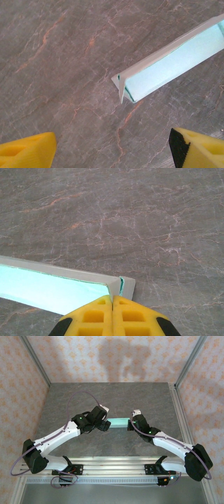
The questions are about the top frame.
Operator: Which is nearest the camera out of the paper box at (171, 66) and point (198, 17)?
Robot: The paper box at (171, 66)
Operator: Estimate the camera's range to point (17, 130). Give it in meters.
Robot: 0.285 meters
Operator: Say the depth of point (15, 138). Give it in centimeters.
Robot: 28.2 centimeters
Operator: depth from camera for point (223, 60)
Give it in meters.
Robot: 0.272 meters
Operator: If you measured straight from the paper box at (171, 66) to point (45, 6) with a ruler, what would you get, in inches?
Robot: 13.3 inches
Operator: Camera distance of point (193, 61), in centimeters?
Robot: 17.3 centimeters
